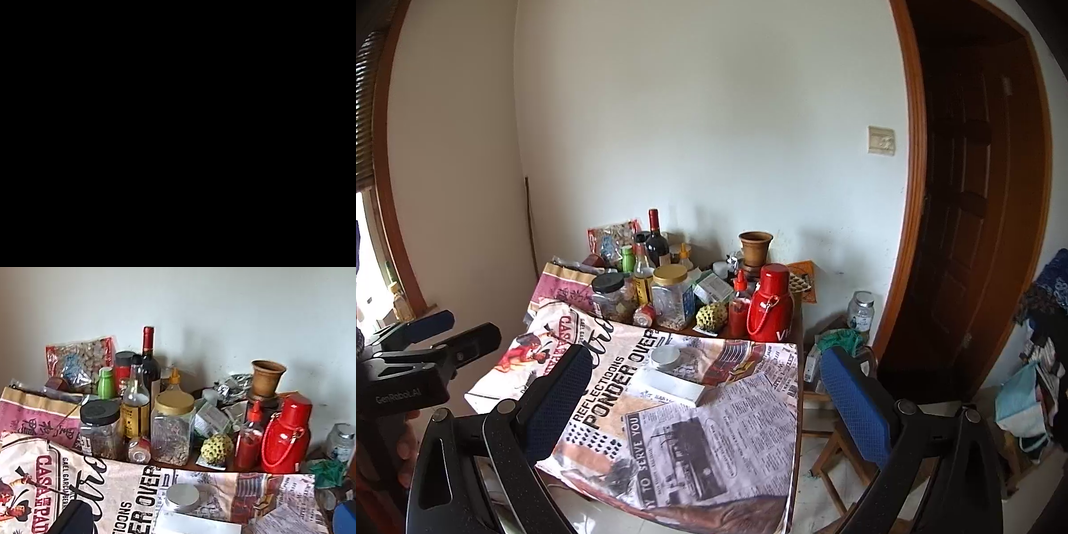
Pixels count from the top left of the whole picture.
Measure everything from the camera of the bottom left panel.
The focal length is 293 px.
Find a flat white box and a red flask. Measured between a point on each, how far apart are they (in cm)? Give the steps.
Flat white box: pixel (201, 532), depth ≈ 49.2 cm
Red flask: pixel (286, 436), depth ≈ 60.0 cm
Gap in the image plane ≈ 24.2 cm
Depth gap = 60.0 - 49.2 = 10.8 cm
Distance = sqrt(gap in the image plane^2 + depth gap^2) = sqrt(24.2^2 + 10.8^2) = 26.5 cm
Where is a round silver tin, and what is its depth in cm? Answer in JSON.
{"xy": [183, 496], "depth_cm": 56.6}
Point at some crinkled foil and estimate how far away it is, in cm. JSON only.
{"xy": [237, 386], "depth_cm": 87.0}
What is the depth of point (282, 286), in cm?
75.0
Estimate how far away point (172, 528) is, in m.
0.502
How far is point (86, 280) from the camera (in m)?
0.720
